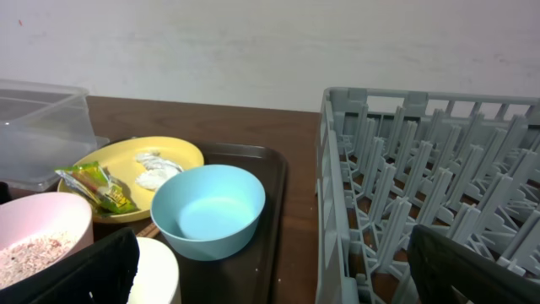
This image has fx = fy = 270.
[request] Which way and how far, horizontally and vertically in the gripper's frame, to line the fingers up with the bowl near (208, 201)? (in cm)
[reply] 7.4 cm to the left; 12.7 cm down
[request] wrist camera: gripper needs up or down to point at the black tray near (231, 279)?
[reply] down
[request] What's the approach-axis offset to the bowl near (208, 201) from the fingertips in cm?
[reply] 21.1 cm
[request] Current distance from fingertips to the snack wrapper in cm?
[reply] 35.7 cm
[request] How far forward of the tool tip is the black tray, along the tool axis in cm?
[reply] 11.3 cm
